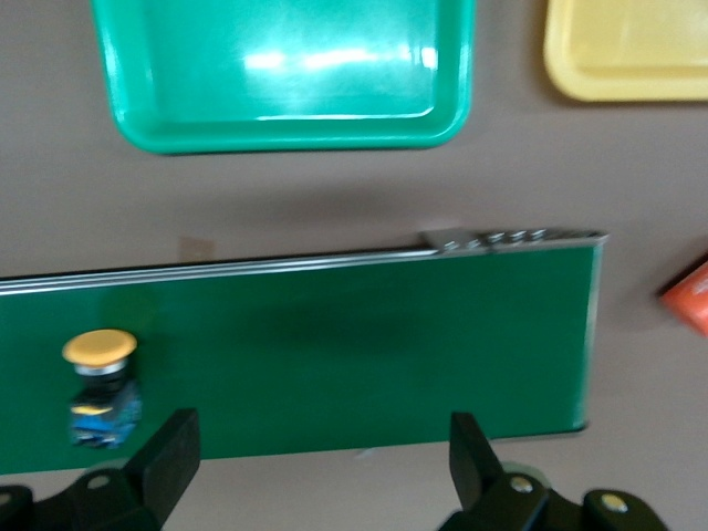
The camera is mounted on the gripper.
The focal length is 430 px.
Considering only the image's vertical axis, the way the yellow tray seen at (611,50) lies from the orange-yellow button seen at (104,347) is up.
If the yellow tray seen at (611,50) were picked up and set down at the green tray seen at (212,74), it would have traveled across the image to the left.
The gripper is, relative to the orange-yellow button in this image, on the right.
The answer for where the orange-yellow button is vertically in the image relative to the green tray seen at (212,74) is down.
